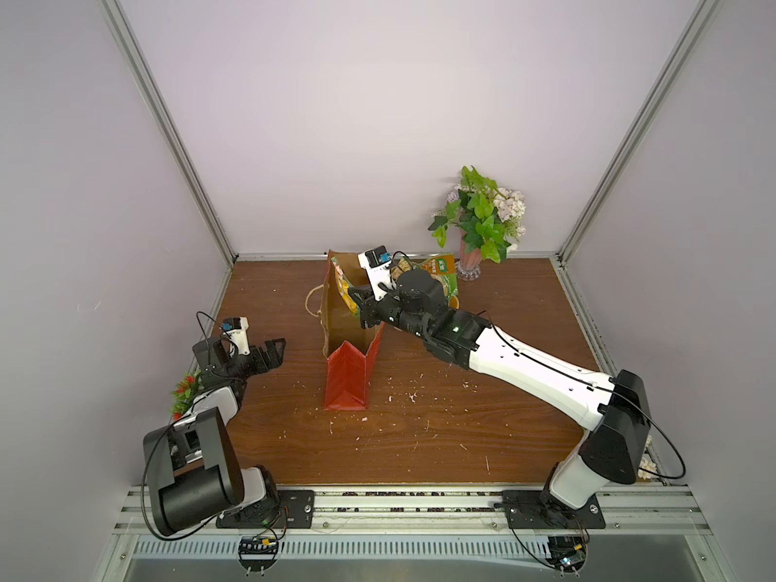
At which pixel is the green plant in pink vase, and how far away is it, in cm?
(487, 215), 90.3 cm
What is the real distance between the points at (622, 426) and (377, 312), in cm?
38.9
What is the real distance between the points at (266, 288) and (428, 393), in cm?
61.3
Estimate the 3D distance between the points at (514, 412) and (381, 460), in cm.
35.5
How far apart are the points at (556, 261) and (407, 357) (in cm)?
68.3
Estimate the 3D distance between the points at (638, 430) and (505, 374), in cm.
17.9
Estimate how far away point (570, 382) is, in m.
0.461
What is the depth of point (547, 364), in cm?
48.2
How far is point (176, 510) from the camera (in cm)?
41.7
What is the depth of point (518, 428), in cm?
86.3
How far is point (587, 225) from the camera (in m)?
1.124
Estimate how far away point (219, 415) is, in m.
0.484
